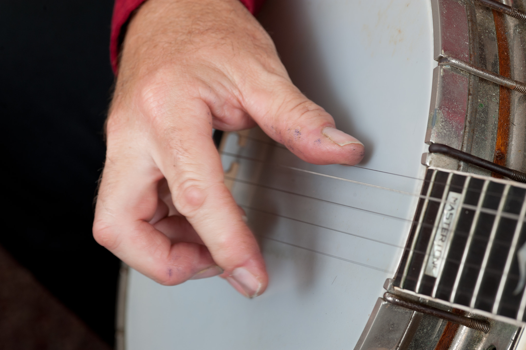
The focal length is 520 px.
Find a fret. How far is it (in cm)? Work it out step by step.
Pixel: (469, 239)
Edge pixels: (450, 301), (487, 179)
Size in the image = √((487 - 450)² + (301 - 179)²) = 127 px
Physical size ≈ 5.3 cm
Depth = focal length × physical size / size in the image = 520 × 5.3 / 127 = 21.7 cm
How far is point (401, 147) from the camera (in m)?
0.24
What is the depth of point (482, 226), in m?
0.21
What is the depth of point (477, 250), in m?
0.21
